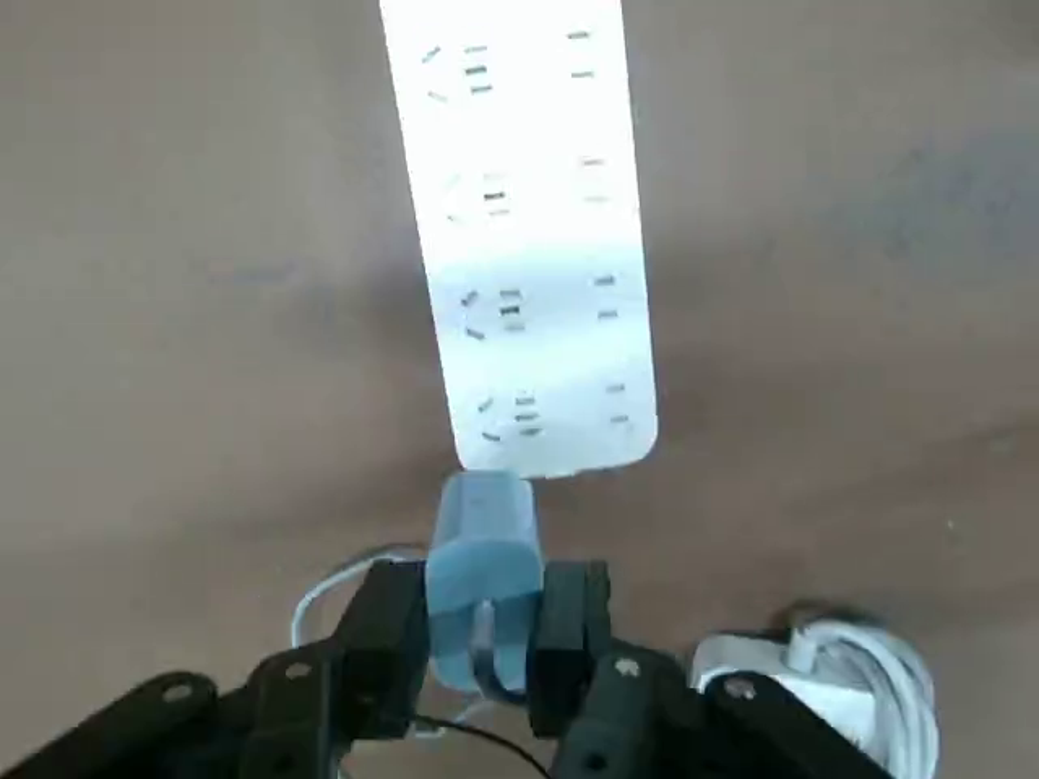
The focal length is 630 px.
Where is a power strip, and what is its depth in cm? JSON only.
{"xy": [513, 106], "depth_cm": 21.9}
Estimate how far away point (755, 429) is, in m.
0.275
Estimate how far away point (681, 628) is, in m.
0.301
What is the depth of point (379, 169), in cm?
24.2
